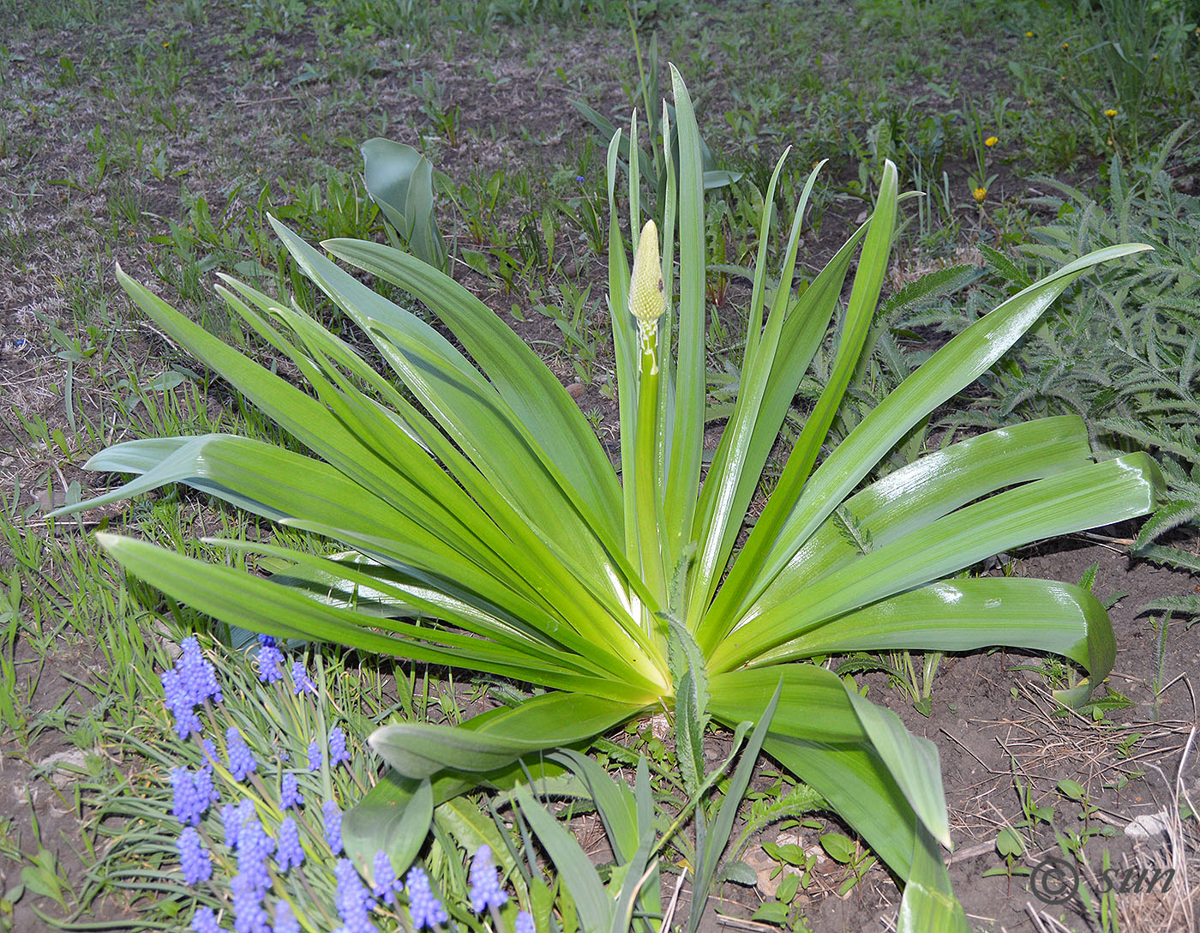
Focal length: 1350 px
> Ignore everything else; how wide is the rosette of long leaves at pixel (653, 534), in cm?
About 59.2 cm
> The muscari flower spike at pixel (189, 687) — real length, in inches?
About 2.3 in
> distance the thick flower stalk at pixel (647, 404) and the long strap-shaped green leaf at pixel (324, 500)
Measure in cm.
About 19.7 cm
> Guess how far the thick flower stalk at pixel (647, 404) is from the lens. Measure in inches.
About 28.8 in
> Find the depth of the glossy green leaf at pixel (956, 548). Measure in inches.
About 30.9 in
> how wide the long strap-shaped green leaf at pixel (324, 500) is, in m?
About 0.036 m
